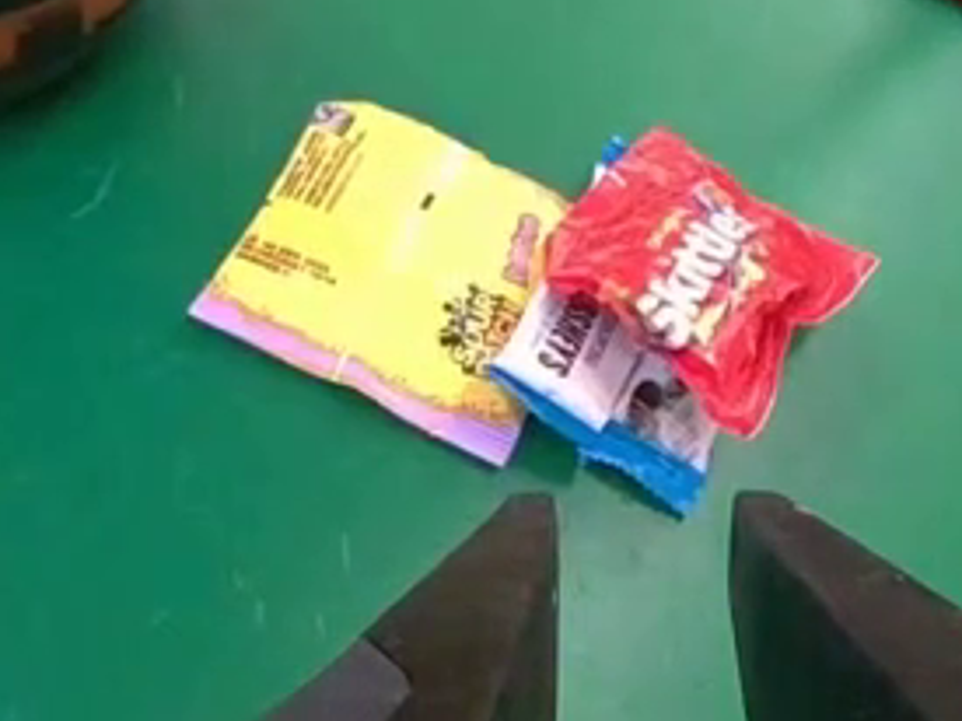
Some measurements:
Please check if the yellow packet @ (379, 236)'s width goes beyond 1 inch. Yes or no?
yes
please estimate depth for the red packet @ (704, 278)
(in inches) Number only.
11.2
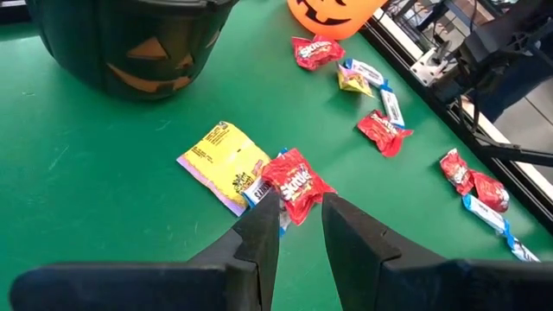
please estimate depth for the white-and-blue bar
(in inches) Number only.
11.1
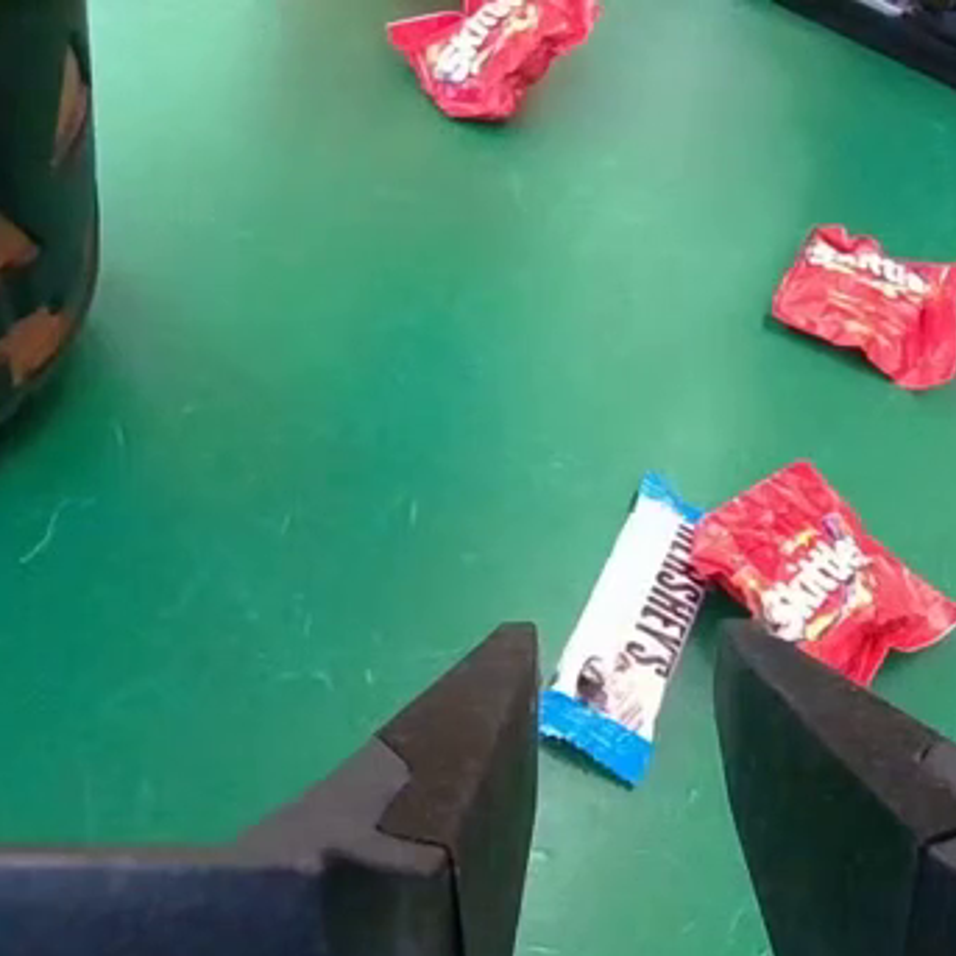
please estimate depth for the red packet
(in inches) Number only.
10.7
